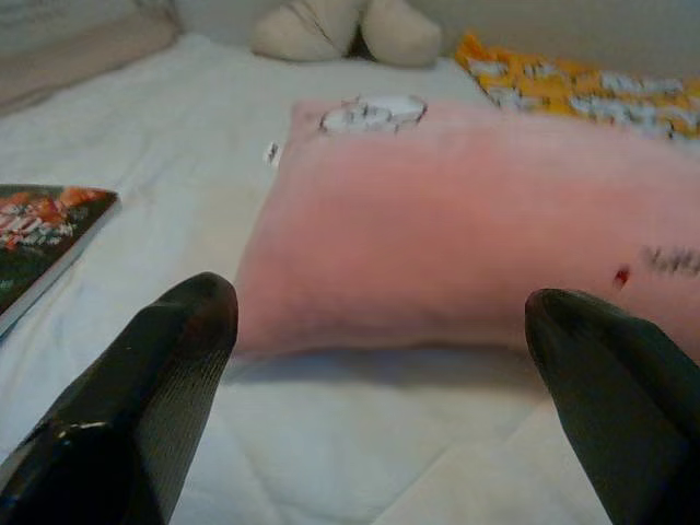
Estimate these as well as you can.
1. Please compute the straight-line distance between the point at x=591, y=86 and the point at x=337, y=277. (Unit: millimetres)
about 1114 millimetres
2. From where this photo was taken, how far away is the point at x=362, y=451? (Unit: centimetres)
about 28 centimetres
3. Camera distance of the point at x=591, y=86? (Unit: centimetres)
about 109 centimetres
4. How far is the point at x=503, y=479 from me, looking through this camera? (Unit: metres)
about 0.27 metres
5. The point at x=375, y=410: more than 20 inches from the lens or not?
nope
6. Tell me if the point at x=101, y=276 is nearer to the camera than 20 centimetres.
nope
